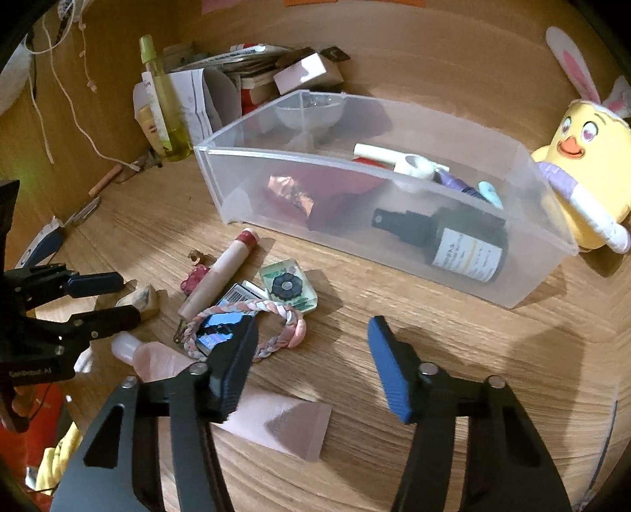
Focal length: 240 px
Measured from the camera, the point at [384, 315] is 14.4 centimeters away.
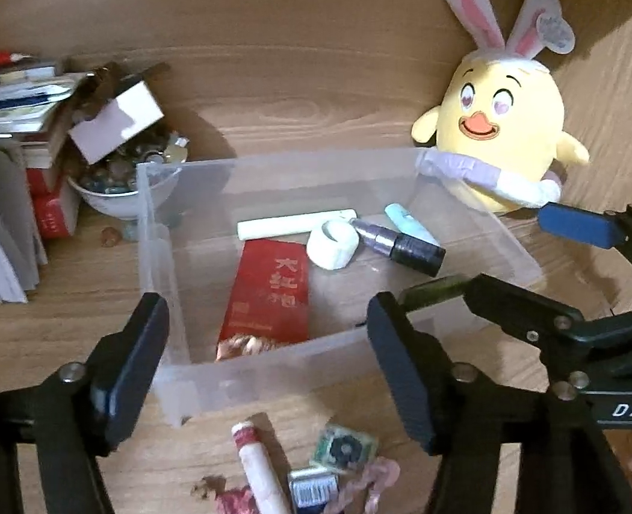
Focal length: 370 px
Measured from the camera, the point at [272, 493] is 16.8 centimeters away.
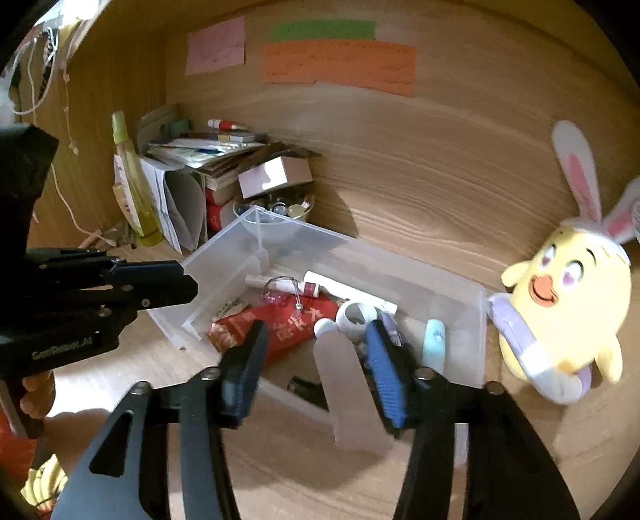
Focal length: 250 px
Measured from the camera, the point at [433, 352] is 21.0 centimeters away.
